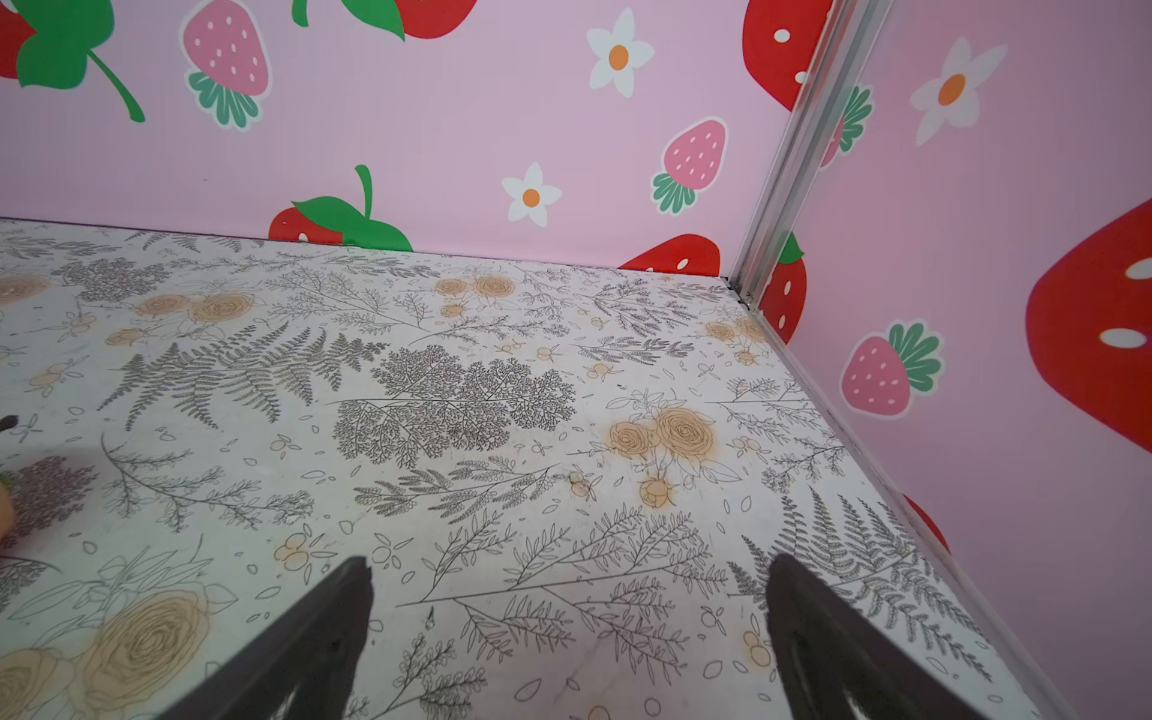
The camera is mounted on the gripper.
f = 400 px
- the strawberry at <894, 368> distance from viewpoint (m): 0.32
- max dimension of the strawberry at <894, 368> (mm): 87
